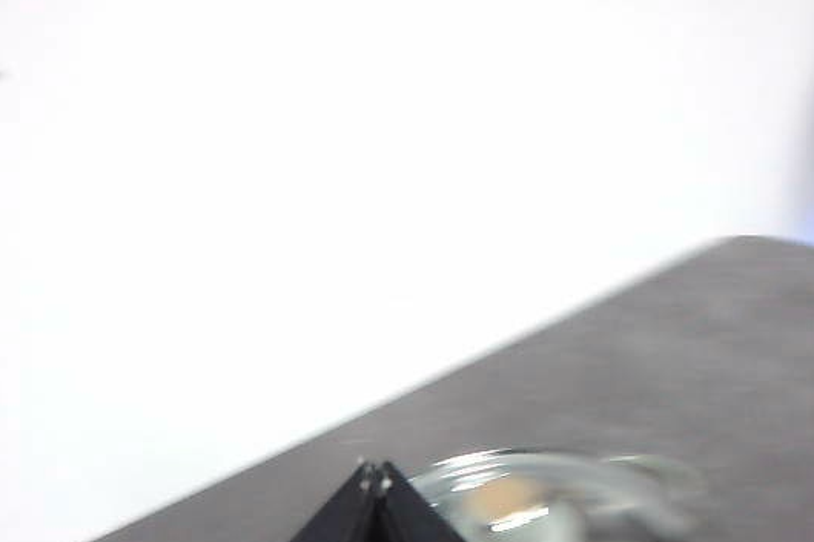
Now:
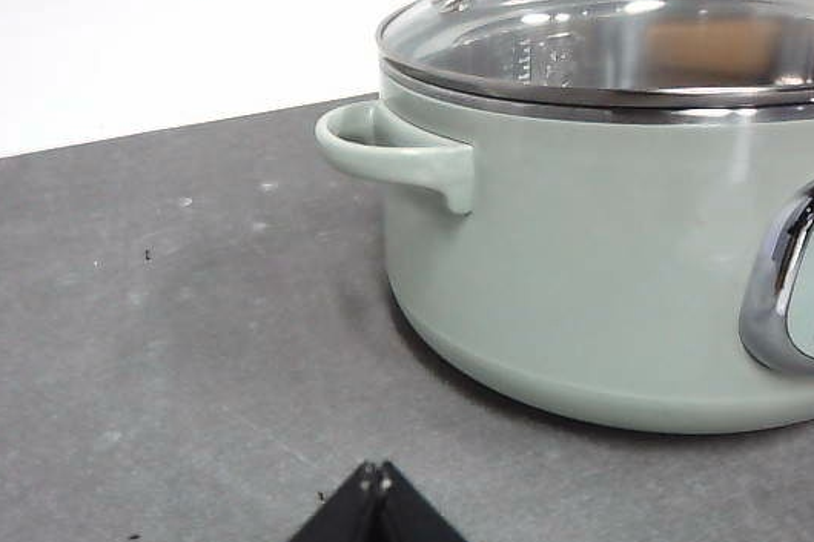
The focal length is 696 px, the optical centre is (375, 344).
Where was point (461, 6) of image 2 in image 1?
hidden
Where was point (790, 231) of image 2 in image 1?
out of view
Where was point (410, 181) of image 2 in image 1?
out of view
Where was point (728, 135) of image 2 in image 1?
out of view
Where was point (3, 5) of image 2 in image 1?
out of view
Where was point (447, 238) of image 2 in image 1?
out of view
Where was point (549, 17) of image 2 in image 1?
hidden
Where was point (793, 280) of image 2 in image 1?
out of view
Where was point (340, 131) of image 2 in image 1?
out of view
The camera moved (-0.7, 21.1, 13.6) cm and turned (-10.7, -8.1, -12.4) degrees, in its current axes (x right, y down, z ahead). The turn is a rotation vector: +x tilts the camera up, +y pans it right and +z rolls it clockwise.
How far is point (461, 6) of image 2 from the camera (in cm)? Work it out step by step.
Same point in image 1: hidden, so can't triangulate
Estimated depth ~ 34.7 cm
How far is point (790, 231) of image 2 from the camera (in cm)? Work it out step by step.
Same point in image 1: out of view, so can't triangulate
Estimated depth ~ 20.7 cm
